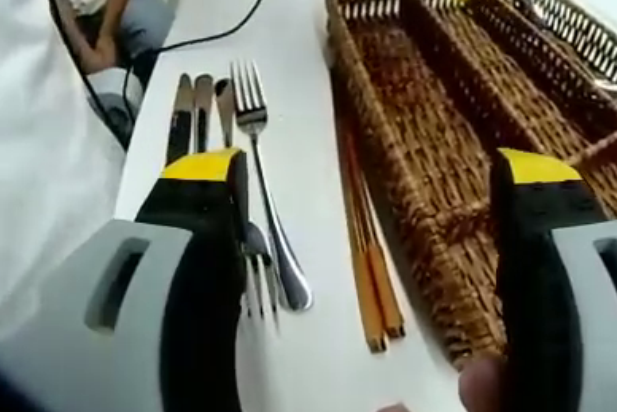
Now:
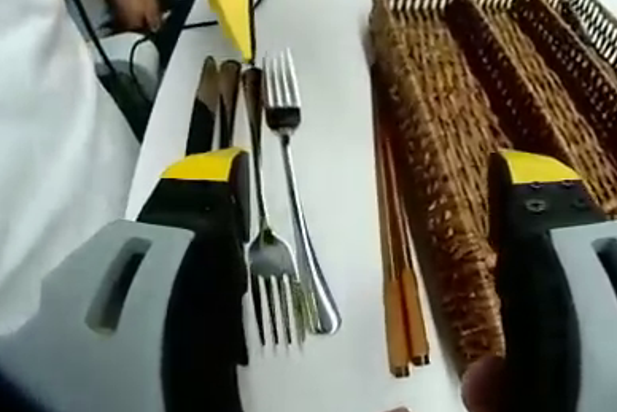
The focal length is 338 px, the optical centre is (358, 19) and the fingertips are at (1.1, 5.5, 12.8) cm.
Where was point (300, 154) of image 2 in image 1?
[267, 150]
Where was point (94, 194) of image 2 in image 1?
[87, 203]
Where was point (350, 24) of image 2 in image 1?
[308, 33]
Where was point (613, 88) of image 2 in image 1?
[571, 64]
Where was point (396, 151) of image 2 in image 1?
[356, 137]
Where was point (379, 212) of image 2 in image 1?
[343, 193]
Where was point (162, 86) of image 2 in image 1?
[144, 103]
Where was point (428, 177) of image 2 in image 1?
[386, 157]
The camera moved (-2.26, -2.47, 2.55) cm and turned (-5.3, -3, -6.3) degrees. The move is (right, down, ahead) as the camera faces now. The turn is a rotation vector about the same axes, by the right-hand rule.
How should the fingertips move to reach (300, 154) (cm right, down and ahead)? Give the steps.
Same point in image 1: (267, 150)
Lens distortion: large, but it has little effect on this depth
Corrected for the turn = (267, 150) rotated by (5.3, 3, 6.3) degrees = (277, 105)
Disparity in y = 105 - 154 = -49 px
Pixels from centre = 105 - 19 = 86 px
Depth = (focal length · move down - pixels from centre · move ahead) / disparity = (338 · (-2.47) - 86 · 2.55) / (-49) = (-834.86 - 219.3) / (-49) = -1054.16 / (-49) = 21.5 cm
Right of the camera ≈ -4.0 cm
Down from the camera ≈ 9.2 cm
Offset = (right, down, depth) - fingertips = (-4.0, 9.2, 21.5) - (1.1, 5.5, 12.8) = (-5.1, 3.7, 8.7) cm
If I closed now, would that point be between the fingertips? no
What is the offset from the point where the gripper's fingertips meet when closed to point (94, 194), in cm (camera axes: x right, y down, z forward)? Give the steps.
Same point in image 1: (87, 203)
Lens distortion: too large to triangulate
Depth ≈ 14.5 cm
Right of the camera ≈ -17.2 cm
Down from the camera ≈ 11.4 cm
Offset = (right, down, depth) - fingertips = (-17.2, 11.4, 14.5) - (1.1, 5.5, 12.8) = (-18.3, 5.9, 1.7) cm
If I closed now, would that point be between the fingertips? no
